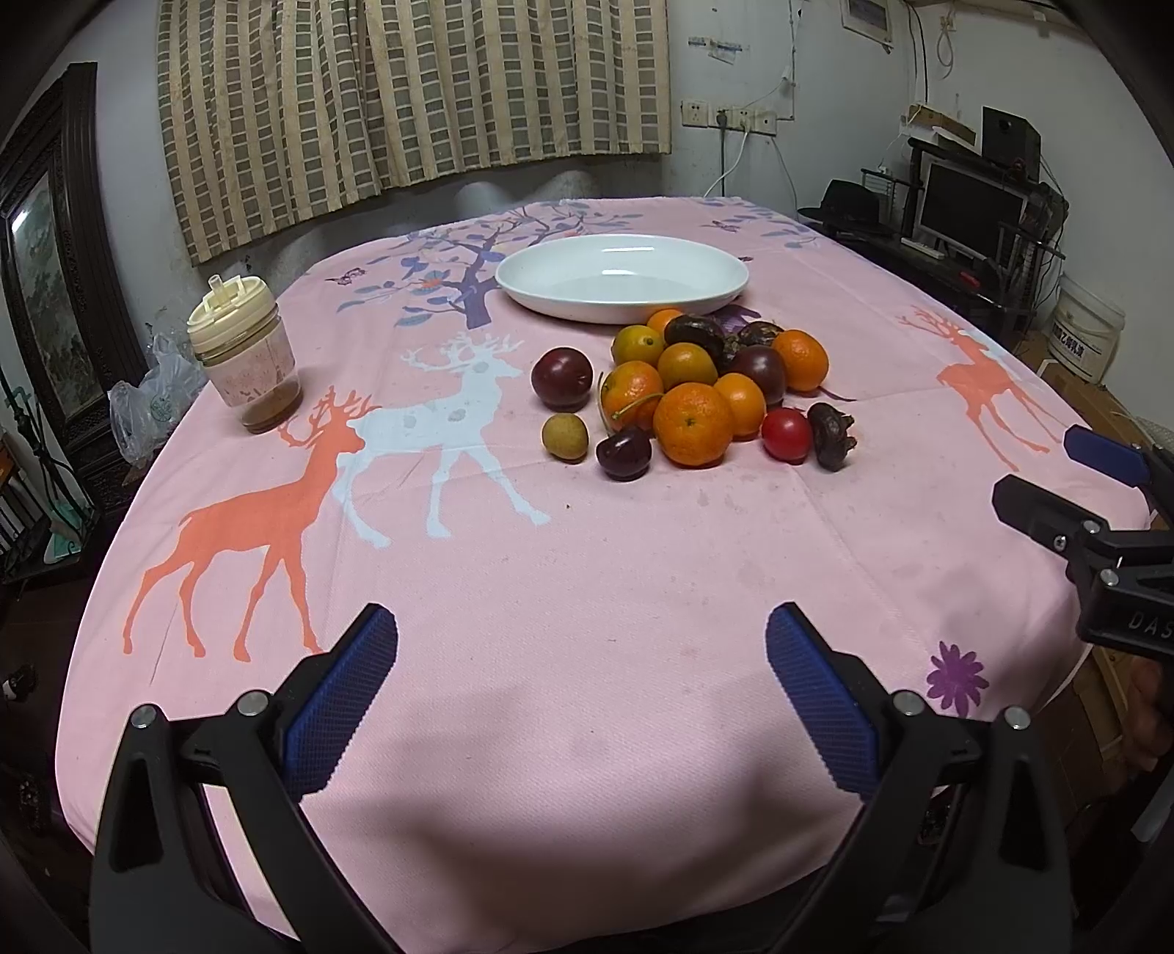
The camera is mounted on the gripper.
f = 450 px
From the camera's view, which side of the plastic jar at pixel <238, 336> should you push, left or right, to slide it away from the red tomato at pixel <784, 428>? right
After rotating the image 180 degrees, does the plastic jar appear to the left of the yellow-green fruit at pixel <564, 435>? no
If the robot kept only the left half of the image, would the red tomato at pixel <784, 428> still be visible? no
